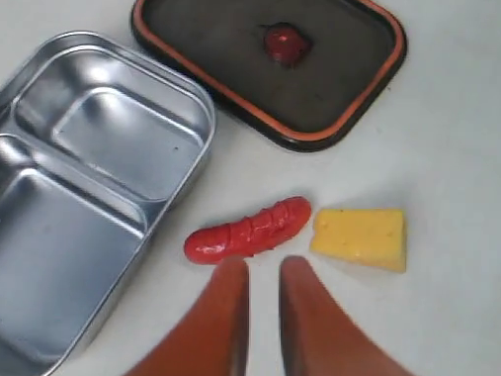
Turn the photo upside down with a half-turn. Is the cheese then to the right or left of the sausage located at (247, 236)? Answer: Left
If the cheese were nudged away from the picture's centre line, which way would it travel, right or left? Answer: Right
